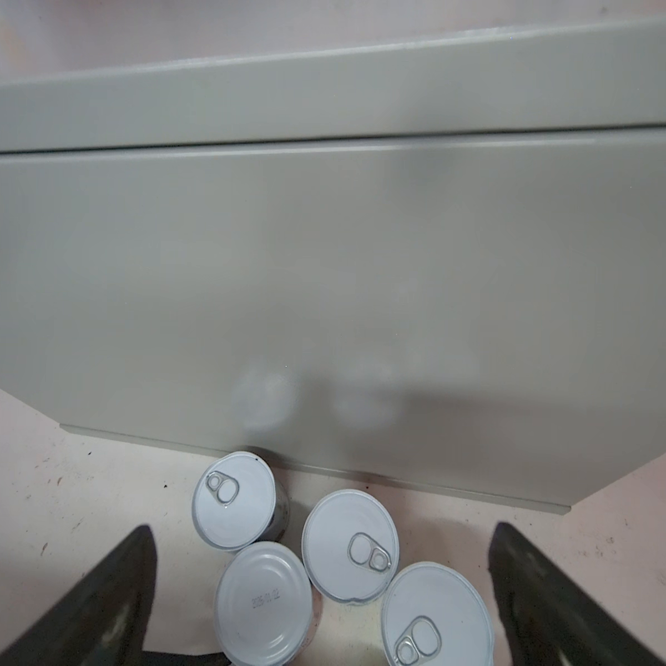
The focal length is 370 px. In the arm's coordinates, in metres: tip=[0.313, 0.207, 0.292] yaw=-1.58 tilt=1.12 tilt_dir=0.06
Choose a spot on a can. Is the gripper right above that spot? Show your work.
Can: pixel (351, 544)
Spot straight below the gripper: (360, 602)
Gap right in the image ≈ -0.004 m
Gap up in the image ≈ 0.035 m
Image right, in the arm's axes = (cos(yaw), sin(yaw)) = (cos(-1.58), sin(-1.58)) = (-0.009, -1.000)
Image up, in the arm's axes = (-sin(yaw), cos(yaw)) = (1.000, -0.009)
Move = gap right × image right + gap up × image up = -0.004 × (-0.009, -1.000) + 0.035 × (1.000, -0.009) = (0.035, 0.004) m
New position = tip + move = (0.313, 0.207) + (0.035, 0.004) = (0.348, 0.211) m
Length of the move = √(0.035² + 0.004²) = 0.035 m
Lined up (within 0.02 m)? 0.035 ≥ 0.02, so no
